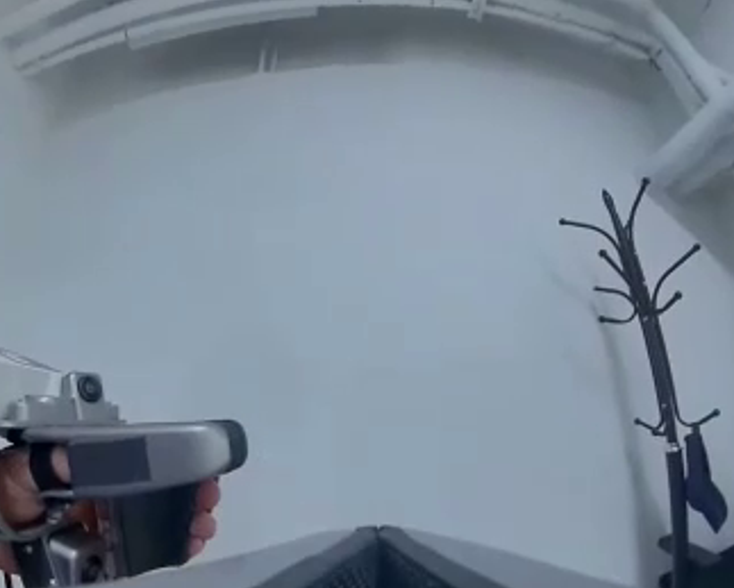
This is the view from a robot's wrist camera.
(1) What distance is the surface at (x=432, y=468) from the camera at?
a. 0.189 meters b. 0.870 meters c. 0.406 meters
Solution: b.
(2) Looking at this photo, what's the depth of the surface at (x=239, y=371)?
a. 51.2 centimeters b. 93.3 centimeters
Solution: b.
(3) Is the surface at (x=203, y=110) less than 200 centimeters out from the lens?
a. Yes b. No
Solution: a.
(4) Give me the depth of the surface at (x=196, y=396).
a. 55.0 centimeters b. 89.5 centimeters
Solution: b.
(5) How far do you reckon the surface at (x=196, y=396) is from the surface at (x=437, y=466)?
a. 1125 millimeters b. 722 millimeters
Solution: b.
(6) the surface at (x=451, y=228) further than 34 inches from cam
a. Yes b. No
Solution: a.
